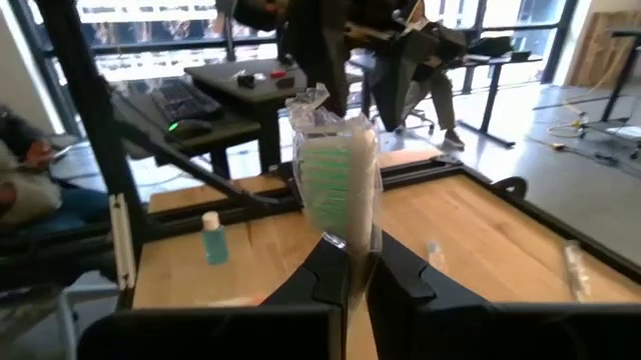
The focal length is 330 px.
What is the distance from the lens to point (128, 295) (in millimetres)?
491

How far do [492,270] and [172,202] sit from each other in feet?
2.090

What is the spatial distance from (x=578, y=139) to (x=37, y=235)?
4046 millimetres

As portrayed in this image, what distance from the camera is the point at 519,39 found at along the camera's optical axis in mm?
4443

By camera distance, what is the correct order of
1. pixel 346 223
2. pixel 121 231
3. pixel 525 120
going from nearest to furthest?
pixel 346 223, pixel 121 231, pixel 525 120

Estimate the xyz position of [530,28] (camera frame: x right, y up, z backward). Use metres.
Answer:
(2.803, 2.090, -4.424)

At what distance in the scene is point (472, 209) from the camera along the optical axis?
0.676 metres

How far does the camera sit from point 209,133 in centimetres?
90.3

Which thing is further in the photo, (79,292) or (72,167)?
(72,167)

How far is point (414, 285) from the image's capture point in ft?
0.211

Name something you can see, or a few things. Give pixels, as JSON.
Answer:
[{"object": "wrapped toothbrush", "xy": [336, 171]}]

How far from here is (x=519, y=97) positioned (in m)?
4.405

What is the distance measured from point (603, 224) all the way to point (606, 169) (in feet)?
3.037

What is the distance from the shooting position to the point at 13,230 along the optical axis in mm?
1010

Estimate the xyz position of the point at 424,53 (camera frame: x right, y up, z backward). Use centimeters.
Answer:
(7.5, 9.8, -25.0)

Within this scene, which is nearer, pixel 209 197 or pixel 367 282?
pixel 367 282

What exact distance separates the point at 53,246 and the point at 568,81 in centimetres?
580.1

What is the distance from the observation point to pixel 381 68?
0.258 meters
